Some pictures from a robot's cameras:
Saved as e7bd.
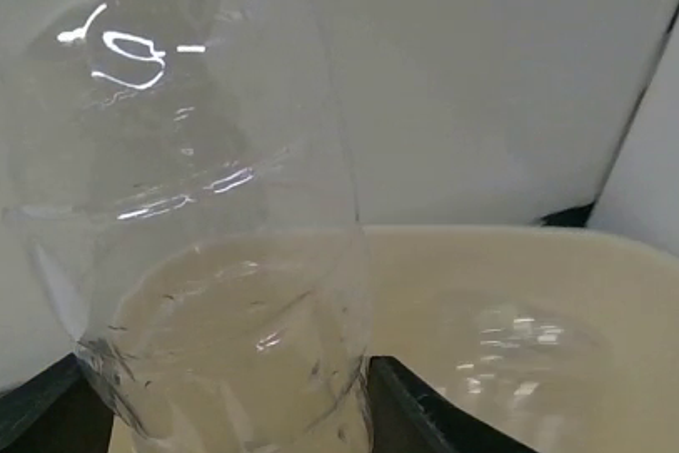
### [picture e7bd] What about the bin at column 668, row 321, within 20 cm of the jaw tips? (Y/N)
Y

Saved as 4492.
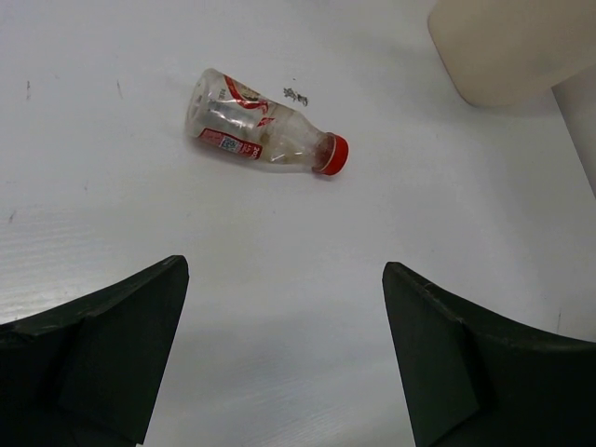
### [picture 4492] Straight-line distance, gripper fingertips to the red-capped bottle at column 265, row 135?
18.7 cm

